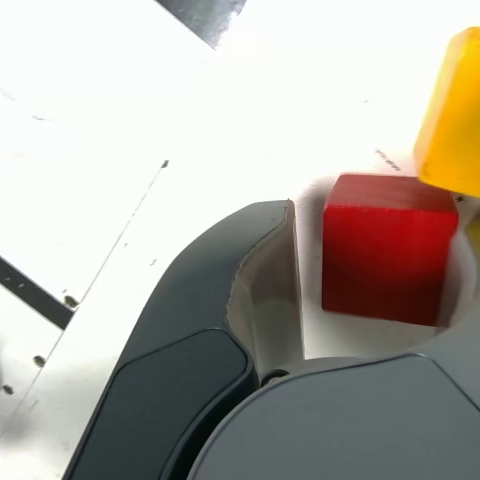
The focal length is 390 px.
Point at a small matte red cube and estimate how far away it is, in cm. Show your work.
Pixel: (389, 225)
Endpoints: (323, 237), (447, 255)
Span in pixels = sqrt((447 - 323)**2 + (255 - 237)**2) = 125 px
Real span ~ 3.7 cm
Distance = focal length * real span / span in pixels = 390 * 3.7 / 125 = 11.5 cm
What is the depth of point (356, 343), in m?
0.187
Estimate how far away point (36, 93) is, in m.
0.176
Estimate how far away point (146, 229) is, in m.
0.191
